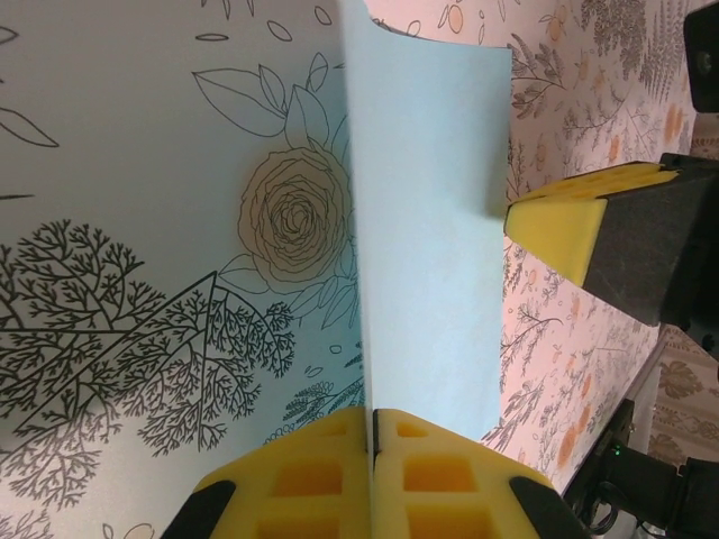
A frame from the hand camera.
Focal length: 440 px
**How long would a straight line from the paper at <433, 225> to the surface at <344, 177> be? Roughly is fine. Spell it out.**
two inches

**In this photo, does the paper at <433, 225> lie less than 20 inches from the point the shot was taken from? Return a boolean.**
true

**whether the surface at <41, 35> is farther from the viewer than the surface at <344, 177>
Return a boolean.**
false

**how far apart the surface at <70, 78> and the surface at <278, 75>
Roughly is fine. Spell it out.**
two inches

